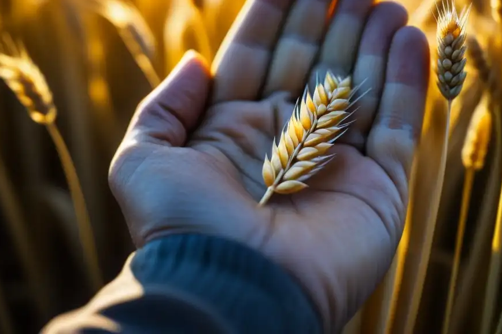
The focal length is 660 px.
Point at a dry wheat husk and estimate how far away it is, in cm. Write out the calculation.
Location: (308, 137)
Edges: (263, 203), (349, 77)
Size in the image = sqrt((349 - 263)**2 + (203 - 77)**2) = 153 px
Actual size ~ 7.2 cm
Depth = focal length * actual size / size in the image = 660 * 7.2 / 153 = 31.1 cm
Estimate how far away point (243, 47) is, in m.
0.38
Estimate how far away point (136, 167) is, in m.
0.31
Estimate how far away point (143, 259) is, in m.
0.28
